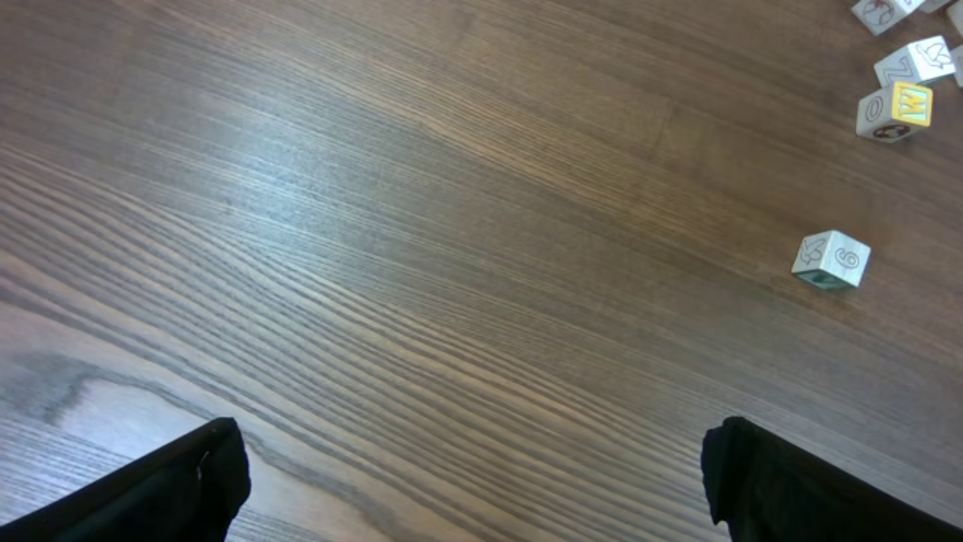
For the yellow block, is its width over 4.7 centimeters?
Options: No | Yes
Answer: No
